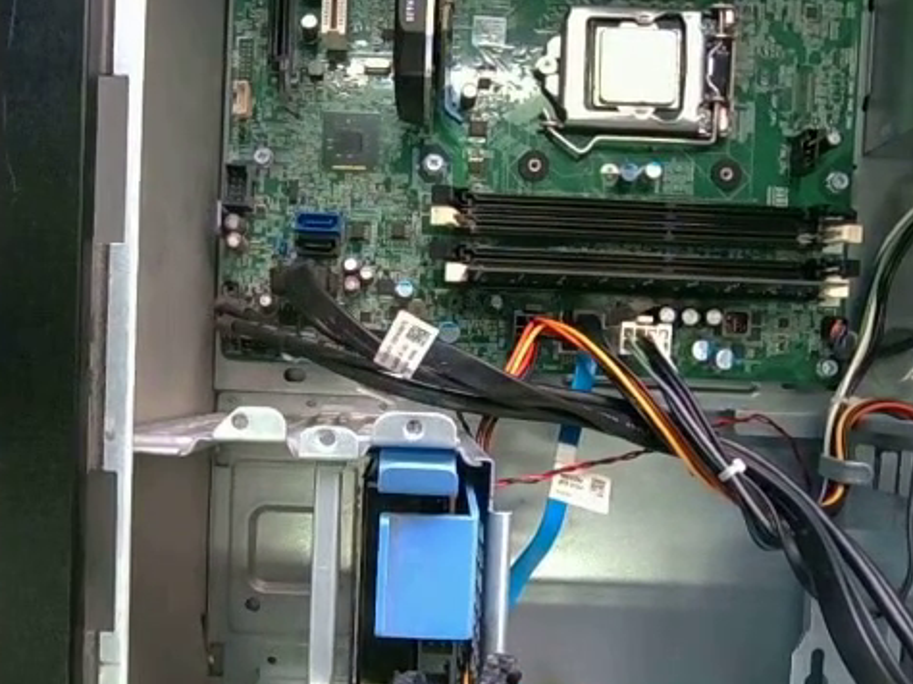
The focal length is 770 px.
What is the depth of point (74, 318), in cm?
14.1
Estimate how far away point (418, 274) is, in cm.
29.4
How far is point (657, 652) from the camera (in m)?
0.319
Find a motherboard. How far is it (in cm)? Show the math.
Position in the image: (494, 128)
Edges: (227, 150), (853, 160)
Span in pixels = sqrt((853 - 227)**2 + (160 - 150)**2) = 626 px
Actual span ~ 24.2 cm
Distance = focal length * actual span / span in pixels = 770 * 24.2 / 626 = 29.8 cm
